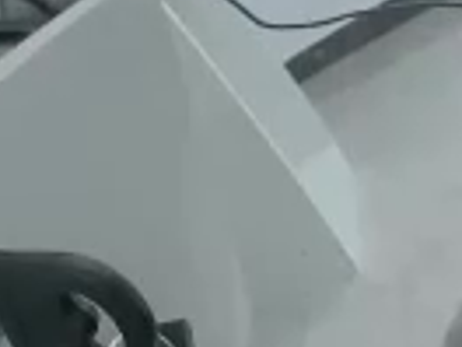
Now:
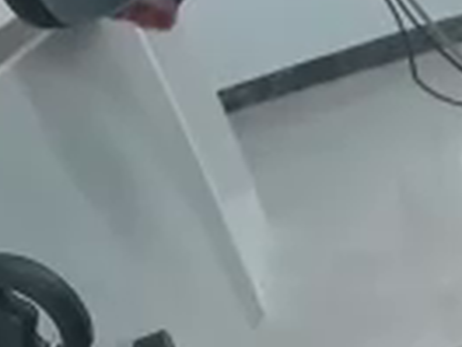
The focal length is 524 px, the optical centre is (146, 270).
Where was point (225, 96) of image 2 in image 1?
[295, 64]
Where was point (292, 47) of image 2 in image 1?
[356, 0]
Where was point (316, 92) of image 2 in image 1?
[393, 39]
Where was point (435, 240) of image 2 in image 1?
out of view
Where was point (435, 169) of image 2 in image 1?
out of view
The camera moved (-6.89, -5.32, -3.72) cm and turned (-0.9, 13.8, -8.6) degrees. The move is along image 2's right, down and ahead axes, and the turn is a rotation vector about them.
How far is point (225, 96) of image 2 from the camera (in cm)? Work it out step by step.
Same point in image 1: (295, 64)
Lens distortion: too large to triangulate
Depth ~ 176.2 cm
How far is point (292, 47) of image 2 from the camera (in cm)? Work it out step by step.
Same point in image 1: (356, 0)
Lens distortion: too large to triangulate
Depth ~ 163.8 cm
